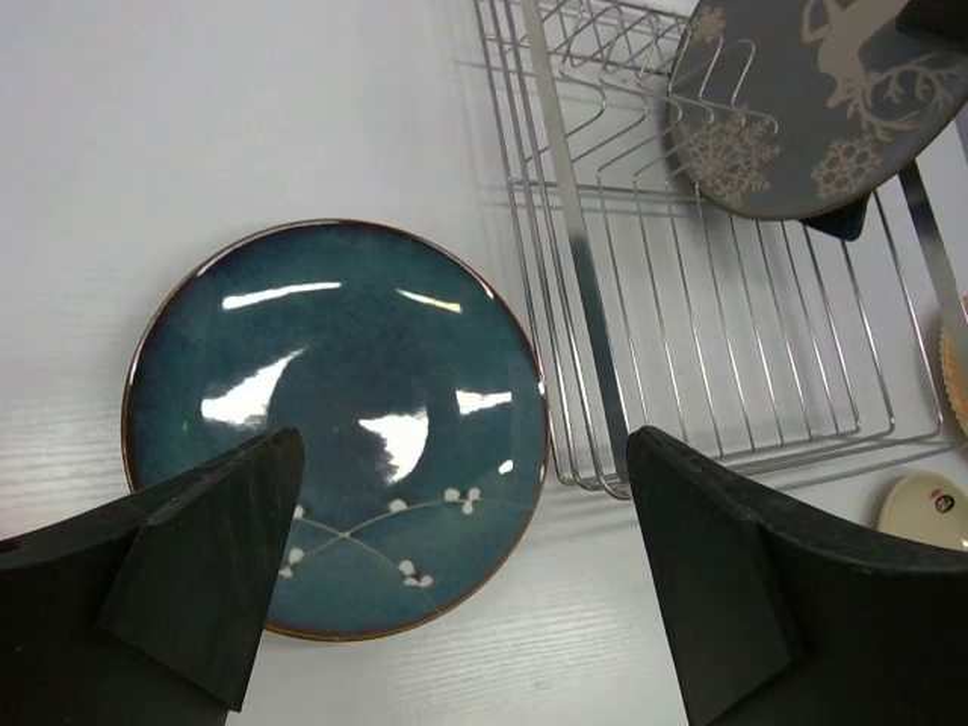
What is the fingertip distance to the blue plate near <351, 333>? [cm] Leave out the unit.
19.1
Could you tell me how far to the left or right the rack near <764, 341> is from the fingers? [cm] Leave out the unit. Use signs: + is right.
+22.6
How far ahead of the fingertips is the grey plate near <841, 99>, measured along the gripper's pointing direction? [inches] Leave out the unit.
10.7
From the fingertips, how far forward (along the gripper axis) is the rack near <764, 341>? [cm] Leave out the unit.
23.1
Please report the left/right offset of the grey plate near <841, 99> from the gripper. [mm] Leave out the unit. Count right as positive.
+222
